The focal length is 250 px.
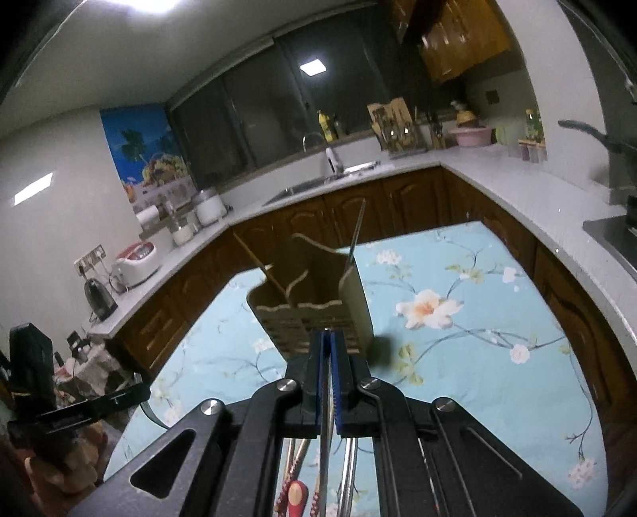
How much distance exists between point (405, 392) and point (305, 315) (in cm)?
16.3

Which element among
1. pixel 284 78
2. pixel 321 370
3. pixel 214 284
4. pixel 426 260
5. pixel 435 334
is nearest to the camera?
pixel 321 370

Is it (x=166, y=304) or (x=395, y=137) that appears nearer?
(x=166, y=304)

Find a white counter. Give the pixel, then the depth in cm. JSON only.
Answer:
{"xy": [518, 183], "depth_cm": 55.0}

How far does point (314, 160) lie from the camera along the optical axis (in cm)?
180.8

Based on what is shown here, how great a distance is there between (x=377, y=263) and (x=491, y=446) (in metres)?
0.517

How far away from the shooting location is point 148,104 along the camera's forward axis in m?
1.518

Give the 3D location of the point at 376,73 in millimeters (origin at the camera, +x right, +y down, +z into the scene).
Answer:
(414, -1577, 1440)

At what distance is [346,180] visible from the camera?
1.339 metres

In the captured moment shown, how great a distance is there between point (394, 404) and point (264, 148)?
2.311m

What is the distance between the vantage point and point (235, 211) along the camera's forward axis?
6.574ft

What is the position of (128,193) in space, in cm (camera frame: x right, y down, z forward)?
(-156.9, -63.2, 142.9)

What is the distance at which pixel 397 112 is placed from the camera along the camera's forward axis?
4.464 feet

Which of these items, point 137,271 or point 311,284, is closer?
point 311,284

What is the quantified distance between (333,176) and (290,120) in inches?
28.11

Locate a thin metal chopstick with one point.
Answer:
[325, 434]

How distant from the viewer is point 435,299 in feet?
1.278

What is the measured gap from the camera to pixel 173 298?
111.9 centimetres

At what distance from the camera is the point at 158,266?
49.39 inches
